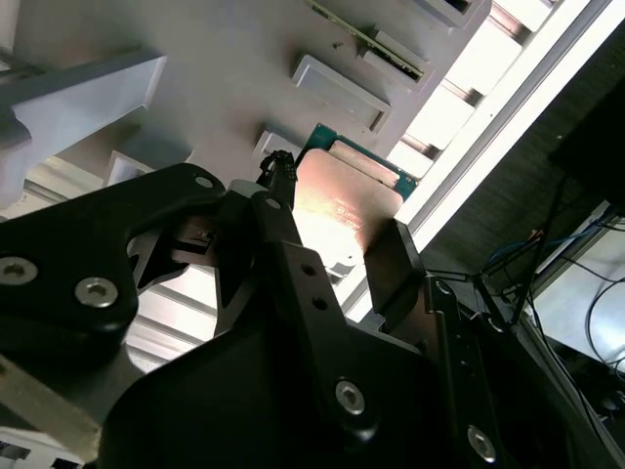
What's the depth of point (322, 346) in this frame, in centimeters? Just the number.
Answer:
7.1
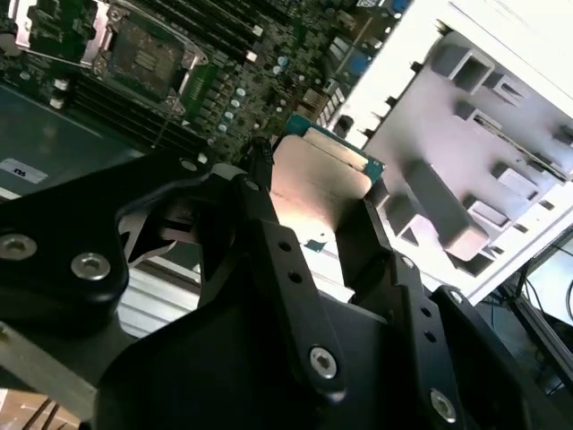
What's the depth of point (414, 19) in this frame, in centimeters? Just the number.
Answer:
18.3
